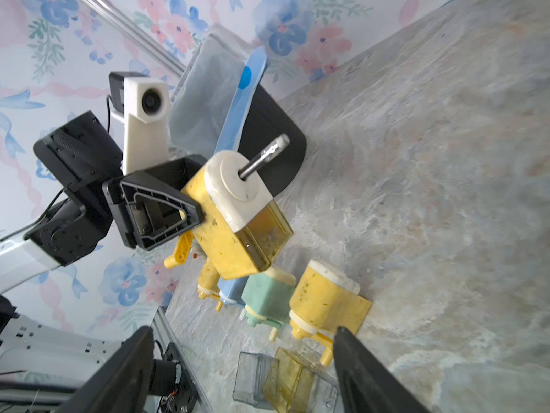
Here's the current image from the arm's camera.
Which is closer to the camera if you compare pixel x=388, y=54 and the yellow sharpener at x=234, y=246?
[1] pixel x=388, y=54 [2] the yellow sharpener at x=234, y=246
[2] the yellow sharpener at x=234, y=246
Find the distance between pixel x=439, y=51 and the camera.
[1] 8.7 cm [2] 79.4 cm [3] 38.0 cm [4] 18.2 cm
[3] 38.0 cm
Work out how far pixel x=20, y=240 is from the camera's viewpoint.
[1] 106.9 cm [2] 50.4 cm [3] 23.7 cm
[3] 23.7 cm
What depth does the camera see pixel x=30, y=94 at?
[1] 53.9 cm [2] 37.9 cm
[1] 53.9 cm
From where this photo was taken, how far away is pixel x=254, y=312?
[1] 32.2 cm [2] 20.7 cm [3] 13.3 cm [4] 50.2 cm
[1] 32.2 cm
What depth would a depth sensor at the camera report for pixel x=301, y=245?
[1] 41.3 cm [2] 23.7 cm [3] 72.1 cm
[1] 41.3 cm
